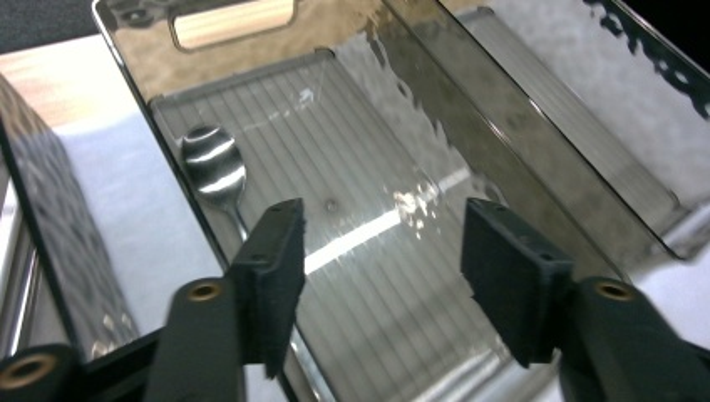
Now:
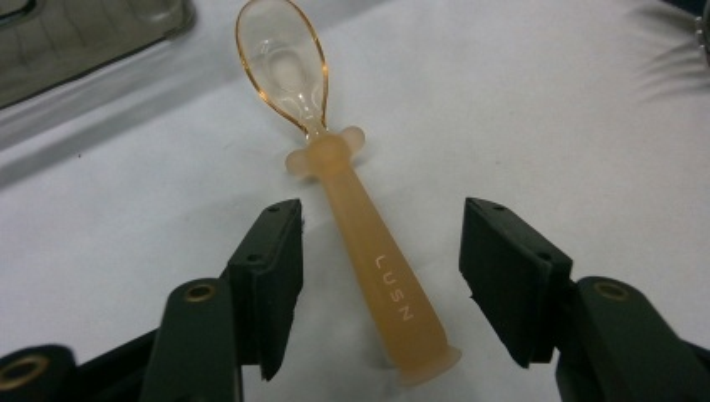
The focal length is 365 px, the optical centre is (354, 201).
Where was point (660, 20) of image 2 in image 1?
out of view
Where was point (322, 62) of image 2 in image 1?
out of view
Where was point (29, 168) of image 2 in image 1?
out of view
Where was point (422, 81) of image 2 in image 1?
out of view
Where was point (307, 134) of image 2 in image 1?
out of view
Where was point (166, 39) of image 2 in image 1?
out of view
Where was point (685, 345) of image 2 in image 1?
on the gripper
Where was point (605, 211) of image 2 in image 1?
out of view
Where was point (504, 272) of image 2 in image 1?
on the gripper
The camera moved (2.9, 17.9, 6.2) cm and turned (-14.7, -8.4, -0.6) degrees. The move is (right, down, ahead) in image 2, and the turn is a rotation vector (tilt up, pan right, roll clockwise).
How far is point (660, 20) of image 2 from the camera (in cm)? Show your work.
Same point in image 1: out of view, so can't triangulate
Depth ≈ 14.5 cm
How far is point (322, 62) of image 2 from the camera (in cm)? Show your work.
Same point in image 1: out of view, so can't triangulate
Depth ≈ 13.3 cm
